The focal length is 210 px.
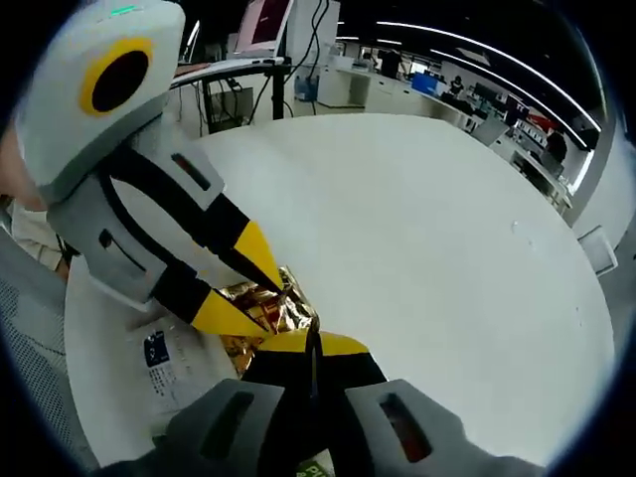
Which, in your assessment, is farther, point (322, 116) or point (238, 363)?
point (322, 116)

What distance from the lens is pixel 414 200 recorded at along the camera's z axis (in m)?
0.23

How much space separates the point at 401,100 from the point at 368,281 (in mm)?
2541

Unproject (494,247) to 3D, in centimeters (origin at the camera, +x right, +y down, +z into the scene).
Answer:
(22.4, 1.1, 19.2)

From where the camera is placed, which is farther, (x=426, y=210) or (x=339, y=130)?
(x=339, y=130)

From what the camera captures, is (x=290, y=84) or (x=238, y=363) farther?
(x=290, y=84)

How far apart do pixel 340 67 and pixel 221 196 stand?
11.818 ft

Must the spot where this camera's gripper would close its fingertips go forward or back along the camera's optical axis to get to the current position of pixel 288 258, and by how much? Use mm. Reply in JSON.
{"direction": "forward", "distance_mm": 33}

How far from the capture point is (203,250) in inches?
6.15

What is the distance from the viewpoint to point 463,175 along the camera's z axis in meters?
0.32

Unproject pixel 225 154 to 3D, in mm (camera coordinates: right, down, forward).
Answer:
(-130, -123, 267)

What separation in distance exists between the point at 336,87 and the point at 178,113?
2649 millimetres

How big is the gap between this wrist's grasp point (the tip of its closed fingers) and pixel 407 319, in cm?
5.6

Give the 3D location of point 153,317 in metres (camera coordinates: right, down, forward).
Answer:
(-0.117, 0.057, 0.112)

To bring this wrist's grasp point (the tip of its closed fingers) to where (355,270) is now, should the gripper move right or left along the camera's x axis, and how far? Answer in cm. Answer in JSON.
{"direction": "right", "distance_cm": 1.9}

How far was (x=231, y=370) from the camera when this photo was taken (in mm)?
101

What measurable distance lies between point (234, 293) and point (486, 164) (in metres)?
0.65

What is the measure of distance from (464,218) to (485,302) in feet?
0.40

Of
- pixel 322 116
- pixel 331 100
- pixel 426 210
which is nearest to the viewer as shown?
pixel 426 210

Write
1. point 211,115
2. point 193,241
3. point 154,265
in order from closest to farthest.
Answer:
1. point 154,265
2. point 193,241
3. point 211,115

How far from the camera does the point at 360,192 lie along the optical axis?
0.746 ft

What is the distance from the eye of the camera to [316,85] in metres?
2.90

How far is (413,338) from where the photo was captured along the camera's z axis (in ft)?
0.41

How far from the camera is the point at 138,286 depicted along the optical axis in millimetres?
63

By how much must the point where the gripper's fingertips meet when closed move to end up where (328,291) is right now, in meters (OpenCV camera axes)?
(-0.002, -0.019, 0.017)

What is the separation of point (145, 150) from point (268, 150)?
228mm

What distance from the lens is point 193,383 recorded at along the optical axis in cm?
9.0
